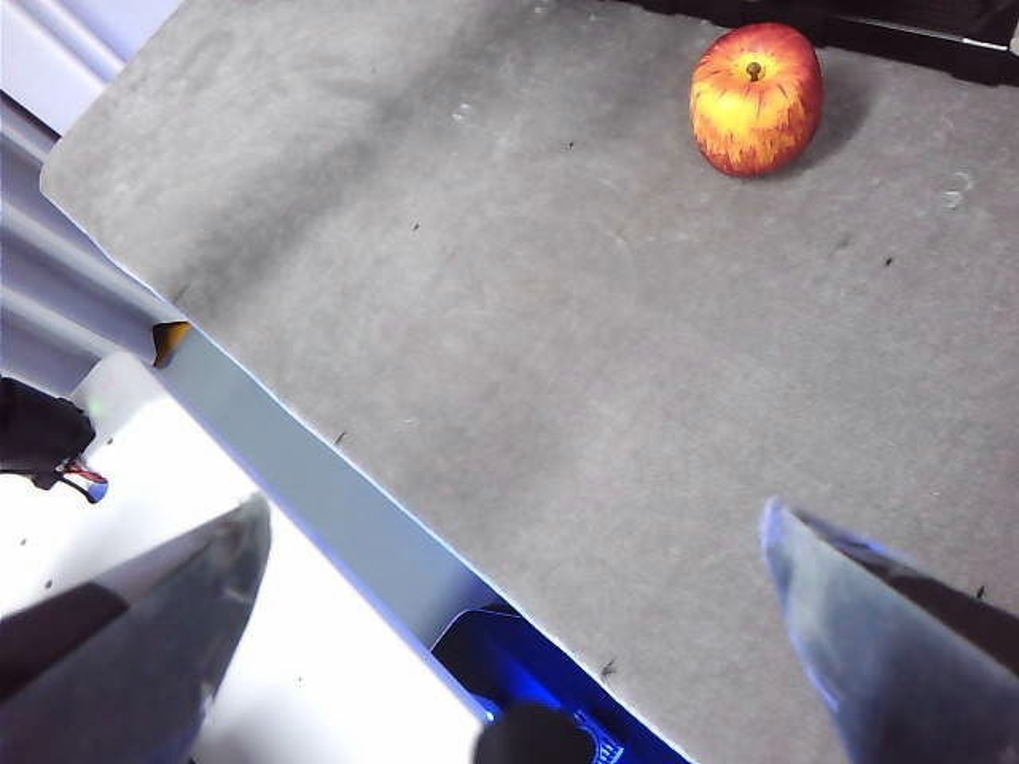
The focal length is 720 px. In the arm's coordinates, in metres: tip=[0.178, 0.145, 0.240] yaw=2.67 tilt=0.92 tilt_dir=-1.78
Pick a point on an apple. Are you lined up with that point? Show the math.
Apple: pixel (757, 97)
Going straight down, the gripper lands at: (684, 674)
Gap right in the picture ≈ 0.074 m
Gap up in the picture ≈ 0.261 m
Picture right, in the arm's axes = (cos(yaw), sin(yaw)) = (cos(2.67), sin(2.67)) = (-0.891, 0.454)
Picture up, in the arm's axes = (-sin(yaw), cos(yaw)) = (-0.454, -0.891)
Move = gap right · picture right + gap up · picture up = 0.074 · (-0.891, 0.454) + 0.261 · (-0.454, -0.891) = (-0.184, -0.199) m
New position = tip + move = (0.178, 0.145) + (-0.184, -0.199) = (-0.006, -0.054) m
Distance to move = √((-0.184)² + (-0.199)²) = 0.271 m
Lined up (within 0.02 m)? 0.271 ≥ 0.02, so no
